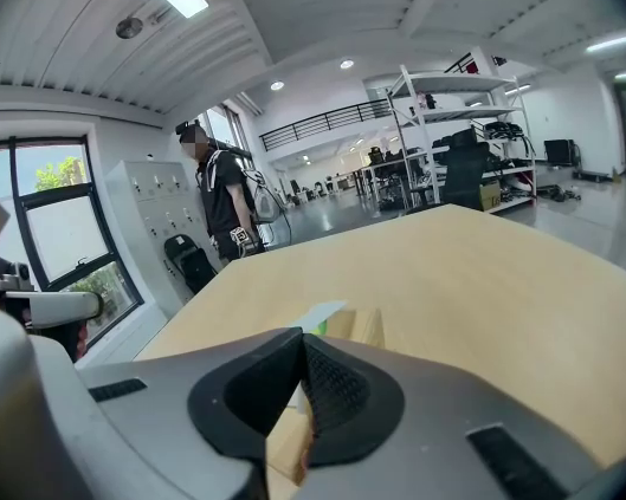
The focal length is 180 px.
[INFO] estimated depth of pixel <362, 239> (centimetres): 59.1
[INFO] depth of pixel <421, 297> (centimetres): 27.1
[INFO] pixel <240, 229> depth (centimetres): 102.2
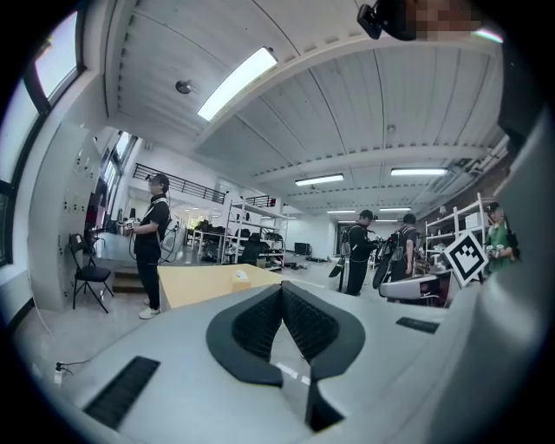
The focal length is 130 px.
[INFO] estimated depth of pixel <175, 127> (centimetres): 174.5
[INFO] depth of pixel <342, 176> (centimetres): 250.9
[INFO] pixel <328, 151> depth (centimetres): 229.9
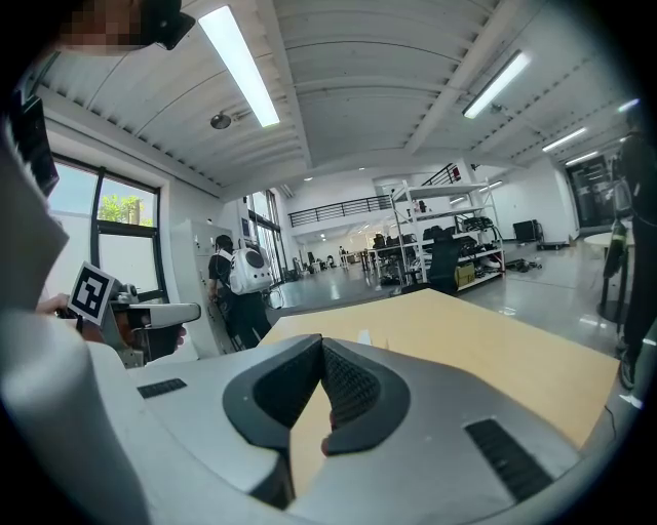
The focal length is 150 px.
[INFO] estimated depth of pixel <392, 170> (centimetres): 437.6
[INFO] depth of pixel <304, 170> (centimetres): 244.2
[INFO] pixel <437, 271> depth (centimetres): 167.2
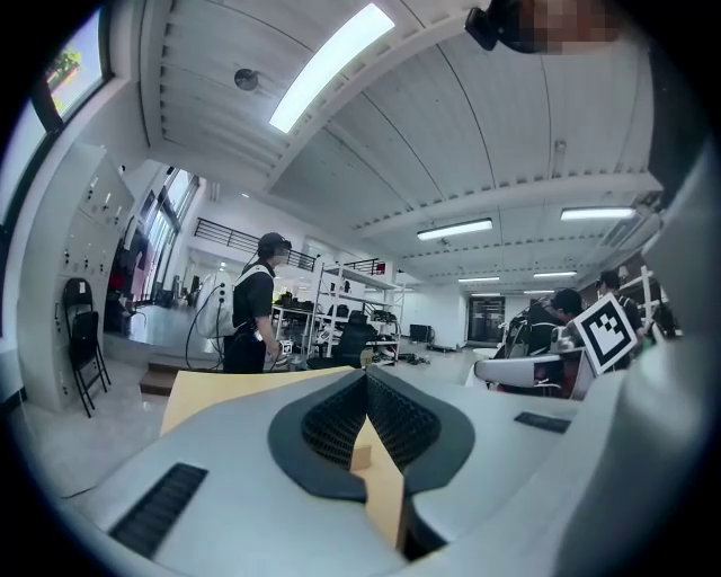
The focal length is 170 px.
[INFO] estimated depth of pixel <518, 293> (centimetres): 473.4
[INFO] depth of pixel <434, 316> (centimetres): 549.6
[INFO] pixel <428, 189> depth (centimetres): 204.7
